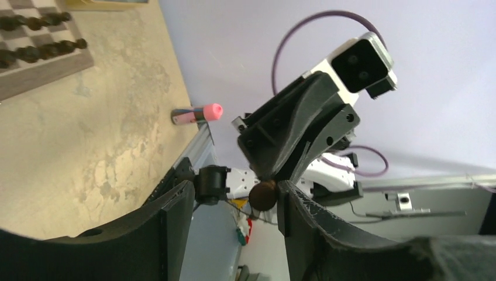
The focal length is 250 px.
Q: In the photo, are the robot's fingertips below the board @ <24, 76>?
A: yes
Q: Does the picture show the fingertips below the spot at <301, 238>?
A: no
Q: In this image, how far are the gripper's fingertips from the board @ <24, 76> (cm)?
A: about 32.2 cm
